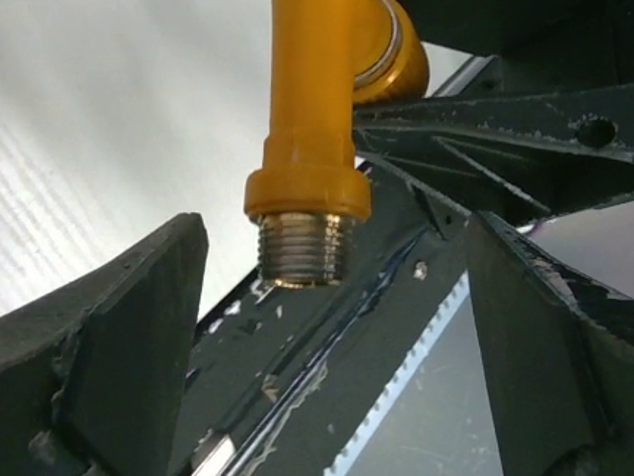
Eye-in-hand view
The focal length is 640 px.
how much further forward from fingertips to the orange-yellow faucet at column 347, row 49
1in.
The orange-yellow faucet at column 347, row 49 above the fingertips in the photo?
Yes.
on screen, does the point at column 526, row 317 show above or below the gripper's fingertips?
Below.
